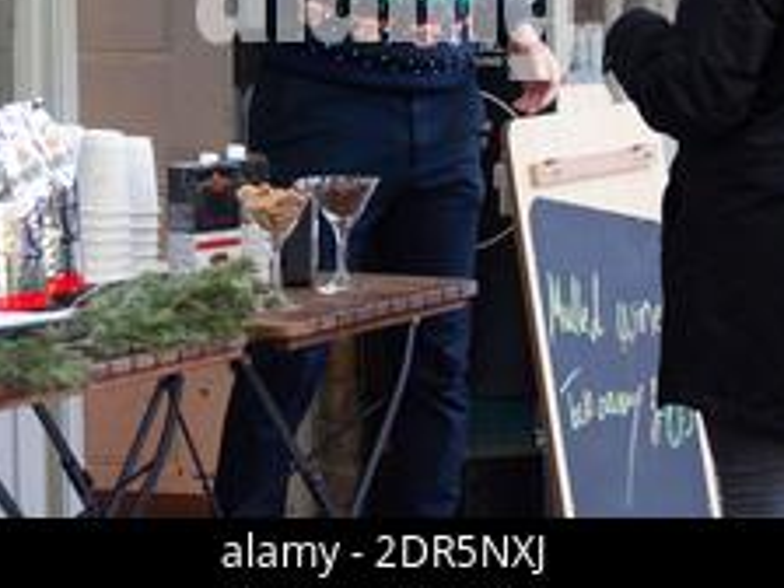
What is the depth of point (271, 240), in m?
5.89
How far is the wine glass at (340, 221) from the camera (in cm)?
604.7
